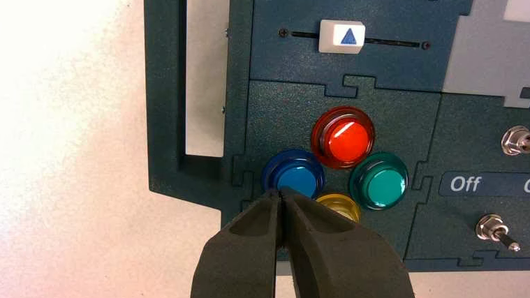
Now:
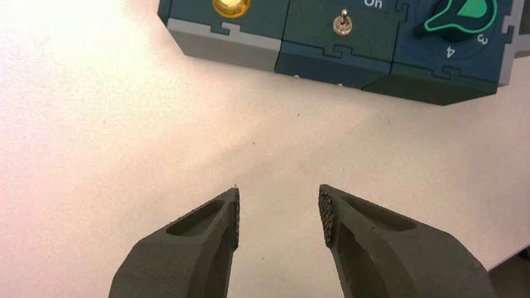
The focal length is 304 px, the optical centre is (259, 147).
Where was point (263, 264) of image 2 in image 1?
out of view
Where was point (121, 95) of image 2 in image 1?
[158, 264]
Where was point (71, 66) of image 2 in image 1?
[80, 241]
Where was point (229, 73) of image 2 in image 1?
hidden
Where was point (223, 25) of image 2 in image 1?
hidden
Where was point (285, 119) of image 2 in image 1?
hidden
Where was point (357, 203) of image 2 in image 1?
on the gripper
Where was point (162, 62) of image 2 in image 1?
[203, 217]
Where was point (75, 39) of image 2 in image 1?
[74, 207]
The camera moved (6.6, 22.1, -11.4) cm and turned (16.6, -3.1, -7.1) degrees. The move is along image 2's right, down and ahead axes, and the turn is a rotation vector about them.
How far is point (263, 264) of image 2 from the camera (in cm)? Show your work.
In image 1: out of view, so can't triangulate
Estimated depth ≈ 35.0 cm
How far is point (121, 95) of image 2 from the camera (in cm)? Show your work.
In image 1: (158, 264)
Lens distortion: small
Without the rotation = (158, 264) rotated by (-16.6, 3.1, 7.1) degrees = (139, 362)
Shift in y = 362 - 95 = 267 px
Pixels from centre = 362 - 147 = 215 px
Depth = (focal length × move down - pixels from centre × move ahead) / shift = (304 × 22.1 - 215 × (-11.4)) / 267 = (6718.4 - (-2451)) / 267 = 9169.4 / 267 = 34.3 cm
